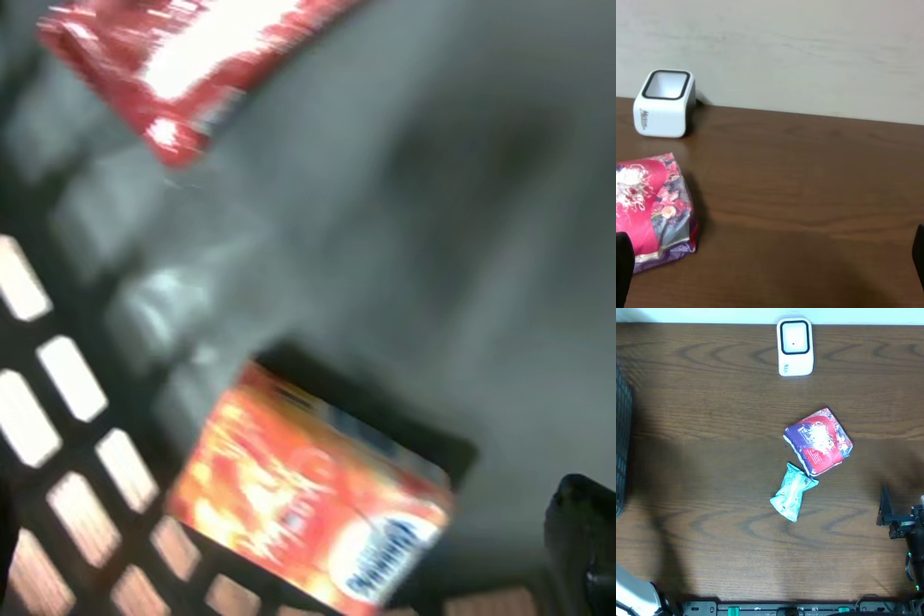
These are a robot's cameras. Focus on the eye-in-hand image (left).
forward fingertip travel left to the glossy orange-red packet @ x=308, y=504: 5 centimetres
